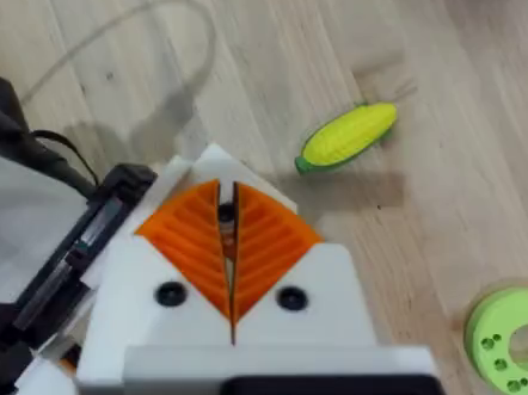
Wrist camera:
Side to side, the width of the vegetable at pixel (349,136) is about 1.3 in.
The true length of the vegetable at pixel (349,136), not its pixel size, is 3.7 in.
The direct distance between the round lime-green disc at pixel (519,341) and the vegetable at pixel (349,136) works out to 8.9 in.
